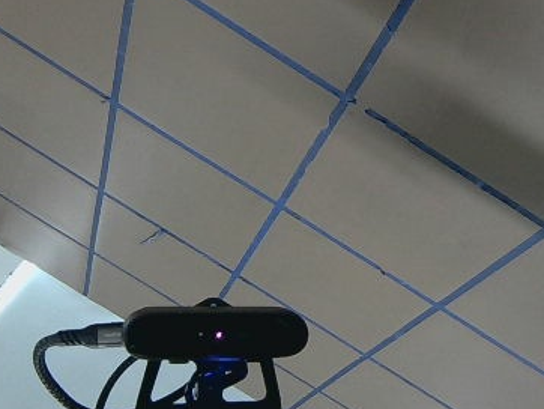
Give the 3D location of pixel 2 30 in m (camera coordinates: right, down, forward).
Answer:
(-0.327, -0.212, 0.880)

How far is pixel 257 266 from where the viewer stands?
103.4 cm

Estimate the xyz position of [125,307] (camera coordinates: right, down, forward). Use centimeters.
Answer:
(-28.7, 20.3, 143.2)

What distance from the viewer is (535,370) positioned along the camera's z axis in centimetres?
88.4

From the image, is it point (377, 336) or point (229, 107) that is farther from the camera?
point (377, 336)

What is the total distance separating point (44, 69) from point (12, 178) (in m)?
0.359

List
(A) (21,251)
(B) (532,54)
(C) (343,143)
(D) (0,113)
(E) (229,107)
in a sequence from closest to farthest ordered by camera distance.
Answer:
(B) (532,54), (C) (343,143), (E) (229,107), (D) (0,113), (A) (21,251)

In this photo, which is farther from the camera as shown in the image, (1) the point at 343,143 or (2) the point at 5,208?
(2) the point at 5,208

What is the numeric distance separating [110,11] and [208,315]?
491mm

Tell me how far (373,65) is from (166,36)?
0.236 metres

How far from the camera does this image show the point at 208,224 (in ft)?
3.302

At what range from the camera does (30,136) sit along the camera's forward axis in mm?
1058

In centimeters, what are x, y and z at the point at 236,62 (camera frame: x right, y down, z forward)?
(-3.6, -14.5, 71.5)

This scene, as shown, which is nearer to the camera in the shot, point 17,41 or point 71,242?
point 17,41

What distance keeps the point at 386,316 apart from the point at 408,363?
0.396 feet

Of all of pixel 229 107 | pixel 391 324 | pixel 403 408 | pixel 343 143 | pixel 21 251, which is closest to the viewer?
pixel 343 143

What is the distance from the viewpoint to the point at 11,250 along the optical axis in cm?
149.7

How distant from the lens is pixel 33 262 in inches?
58.40

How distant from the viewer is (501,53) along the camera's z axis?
1.797 ft

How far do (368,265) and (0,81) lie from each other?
1.815 ft

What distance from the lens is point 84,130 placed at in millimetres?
970

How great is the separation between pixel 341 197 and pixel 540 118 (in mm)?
279

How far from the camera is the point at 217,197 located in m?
0.940
